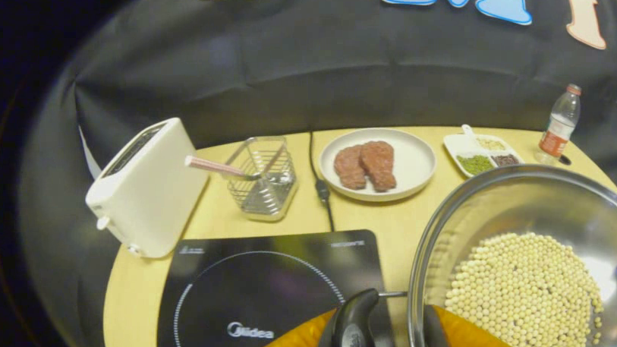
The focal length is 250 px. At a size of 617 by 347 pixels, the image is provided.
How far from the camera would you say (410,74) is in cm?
22.0

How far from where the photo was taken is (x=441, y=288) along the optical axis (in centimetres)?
9.2

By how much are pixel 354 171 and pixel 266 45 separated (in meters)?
0.175

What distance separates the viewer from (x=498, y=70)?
0.630 ft

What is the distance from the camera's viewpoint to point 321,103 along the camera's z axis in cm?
25.9

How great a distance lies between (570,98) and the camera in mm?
116

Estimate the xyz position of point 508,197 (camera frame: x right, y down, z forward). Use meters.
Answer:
(0.111, 0.012, 0.101)

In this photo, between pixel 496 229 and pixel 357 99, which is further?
pixel 357 99

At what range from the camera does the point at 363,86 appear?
238 mm

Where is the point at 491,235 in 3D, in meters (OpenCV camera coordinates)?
(0.106, 0.040, 0.108)

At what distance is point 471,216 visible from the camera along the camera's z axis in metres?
0.103

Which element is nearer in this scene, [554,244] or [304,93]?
[554,244]

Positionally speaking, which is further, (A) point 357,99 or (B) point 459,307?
(A) point 357,99

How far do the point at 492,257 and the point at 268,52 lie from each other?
0.276m

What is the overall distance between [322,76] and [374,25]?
0.264ft

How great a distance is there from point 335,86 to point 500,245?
0.736 ft

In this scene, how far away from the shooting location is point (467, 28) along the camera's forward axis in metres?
0.170

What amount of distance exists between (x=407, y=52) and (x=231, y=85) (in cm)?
18.9

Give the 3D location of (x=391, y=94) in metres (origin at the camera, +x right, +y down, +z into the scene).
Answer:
(0.084, -0.100, 0.240)

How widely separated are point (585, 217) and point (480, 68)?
0.208m

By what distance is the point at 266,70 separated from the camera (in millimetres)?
236
